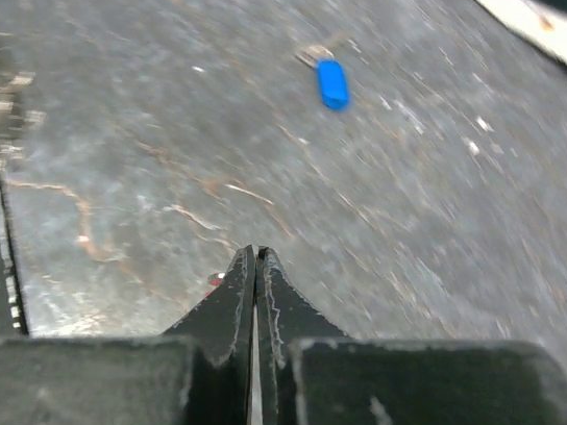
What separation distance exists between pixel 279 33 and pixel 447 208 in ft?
0.648

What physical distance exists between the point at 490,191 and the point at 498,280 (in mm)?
66

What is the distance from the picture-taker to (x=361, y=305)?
0.287 metres

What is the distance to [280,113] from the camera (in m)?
0.344

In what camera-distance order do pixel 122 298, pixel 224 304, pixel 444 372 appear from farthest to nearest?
pixel 122 298 > pixel 224 304 > pixel 444 372

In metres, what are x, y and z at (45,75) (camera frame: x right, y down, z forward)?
(-0.188, -0.108, 0.343)

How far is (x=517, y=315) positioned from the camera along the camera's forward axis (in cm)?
29.3

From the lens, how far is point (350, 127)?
343 mm

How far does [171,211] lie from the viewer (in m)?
0.304

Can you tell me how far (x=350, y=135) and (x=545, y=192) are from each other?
14.5cm

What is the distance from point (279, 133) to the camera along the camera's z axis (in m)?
0.336

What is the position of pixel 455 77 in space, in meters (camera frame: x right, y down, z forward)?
(0.140, -0.110, 0.370)

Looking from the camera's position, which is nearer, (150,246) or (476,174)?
(150,246)

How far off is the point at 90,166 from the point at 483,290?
28.0 cm

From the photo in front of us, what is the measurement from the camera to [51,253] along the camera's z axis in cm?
28.6

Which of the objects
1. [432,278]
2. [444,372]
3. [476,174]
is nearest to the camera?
[444,372]

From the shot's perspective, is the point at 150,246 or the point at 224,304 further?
the point at 150,246

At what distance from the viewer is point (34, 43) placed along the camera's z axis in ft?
1.169

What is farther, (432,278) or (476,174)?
(476,174)

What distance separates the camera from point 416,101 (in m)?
0.358

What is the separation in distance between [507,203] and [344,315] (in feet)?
0.476

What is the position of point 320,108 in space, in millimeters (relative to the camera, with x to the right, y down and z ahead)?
(28, -80, 348)

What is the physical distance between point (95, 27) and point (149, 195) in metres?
0.168
